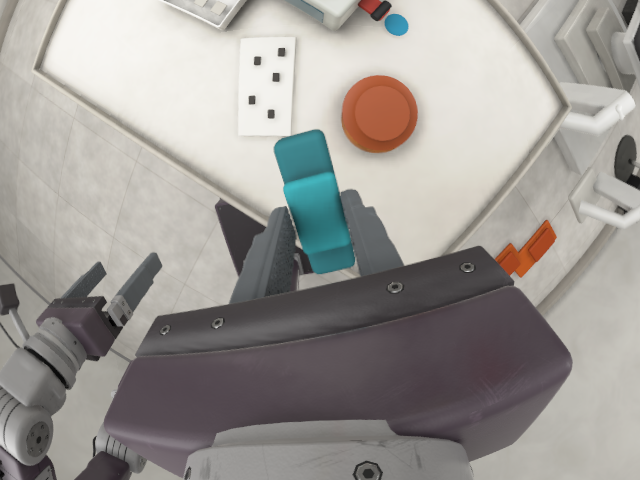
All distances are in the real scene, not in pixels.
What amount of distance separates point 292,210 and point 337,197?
0.102 feet

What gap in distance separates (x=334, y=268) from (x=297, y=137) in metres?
0.104

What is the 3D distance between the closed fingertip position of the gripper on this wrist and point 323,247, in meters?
0.025

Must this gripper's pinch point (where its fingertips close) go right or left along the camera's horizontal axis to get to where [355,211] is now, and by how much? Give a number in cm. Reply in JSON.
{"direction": "right", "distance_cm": 2.0}

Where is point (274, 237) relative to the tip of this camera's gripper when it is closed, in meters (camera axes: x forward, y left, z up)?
(-0.044, 0.022, -0.016)

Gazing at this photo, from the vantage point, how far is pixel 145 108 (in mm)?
413

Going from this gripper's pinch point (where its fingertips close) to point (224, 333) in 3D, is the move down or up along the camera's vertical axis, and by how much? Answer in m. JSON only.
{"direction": "down", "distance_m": 0.043}

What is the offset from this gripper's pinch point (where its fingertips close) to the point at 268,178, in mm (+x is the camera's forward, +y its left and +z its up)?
(309, 94, 96)

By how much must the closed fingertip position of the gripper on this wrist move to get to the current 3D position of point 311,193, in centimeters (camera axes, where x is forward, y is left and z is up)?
(-0.9, 0.4, 1.3)

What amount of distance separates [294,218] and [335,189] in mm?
34

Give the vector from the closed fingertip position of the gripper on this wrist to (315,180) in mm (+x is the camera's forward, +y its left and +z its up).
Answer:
(-12, 1, 21)

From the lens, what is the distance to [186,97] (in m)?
0.412

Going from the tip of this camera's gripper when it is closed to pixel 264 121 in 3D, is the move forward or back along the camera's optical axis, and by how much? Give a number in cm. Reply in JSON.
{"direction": "forward", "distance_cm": 25.3}

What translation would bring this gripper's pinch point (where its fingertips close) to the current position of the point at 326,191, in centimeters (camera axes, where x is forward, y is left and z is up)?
(-0.9, -0.6, 1.4)

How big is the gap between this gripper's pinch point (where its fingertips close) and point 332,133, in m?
0.321

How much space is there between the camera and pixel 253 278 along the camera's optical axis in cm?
10.9

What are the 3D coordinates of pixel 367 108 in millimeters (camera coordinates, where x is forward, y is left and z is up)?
(391, -74, 205)

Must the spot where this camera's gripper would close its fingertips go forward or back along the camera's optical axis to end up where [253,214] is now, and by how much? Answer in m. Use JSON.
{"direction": "forward", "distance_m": 0.317}

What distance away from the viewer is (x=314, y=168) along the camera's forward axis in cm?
17.8

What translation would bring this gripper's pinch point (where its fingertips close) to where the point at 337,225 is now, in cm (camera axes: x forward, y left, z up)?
(0.2, -1.4, -0.7)
